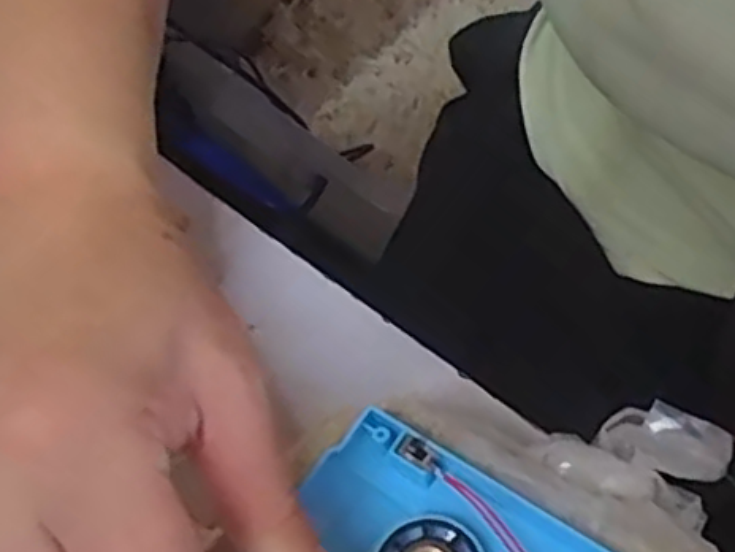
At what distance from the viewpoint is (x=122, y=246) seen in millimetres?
230

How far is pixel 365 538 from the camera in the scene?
257 mm

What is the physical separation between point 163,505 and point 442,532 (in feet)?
0.284

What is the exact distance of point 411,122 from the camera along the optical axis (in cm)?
100.4

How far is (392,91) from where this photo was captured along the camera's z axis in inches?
40.40

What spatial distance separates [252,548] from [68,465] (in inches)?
2.02

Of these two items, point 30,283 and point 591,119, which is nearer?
point 30,283

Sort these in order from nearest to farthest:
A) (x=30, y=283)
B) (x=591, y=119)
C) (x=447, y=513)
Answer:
(x=30, y=283), (x=447, y=513), (x=591, y=119)

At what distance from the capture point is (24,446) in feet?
0.617

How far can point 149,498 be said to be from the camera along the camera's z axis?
194 millimetres

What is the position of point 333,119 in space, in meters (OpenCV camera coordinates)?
(-0.033, -0.167, 0.999)

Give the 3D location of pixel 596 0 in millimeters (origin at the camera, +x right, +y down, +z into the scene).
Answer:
(68, -81, 268)

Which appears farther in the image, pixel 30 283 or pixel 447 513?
pixel 447 513

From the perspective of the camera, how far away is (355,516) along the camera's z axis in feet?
0.848

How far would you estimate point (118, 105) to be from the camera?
0.839ft

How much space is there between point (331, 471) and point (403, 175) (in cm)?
75.4

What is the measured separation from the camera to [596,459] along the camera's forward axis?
10.46 inches

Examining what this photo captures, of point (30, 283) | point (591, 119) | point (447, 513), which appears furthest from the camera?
point (591, 119)

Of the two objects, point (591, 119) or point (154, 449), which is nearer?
point (154, 449)

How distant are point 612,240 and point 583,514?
0.171 metres

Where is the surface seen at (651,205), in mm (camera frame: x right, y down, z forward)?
(120, -30, 381)

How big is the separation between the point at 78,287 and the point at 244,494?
6.1 cm

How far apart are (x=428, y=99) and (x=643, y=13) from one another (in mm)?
774
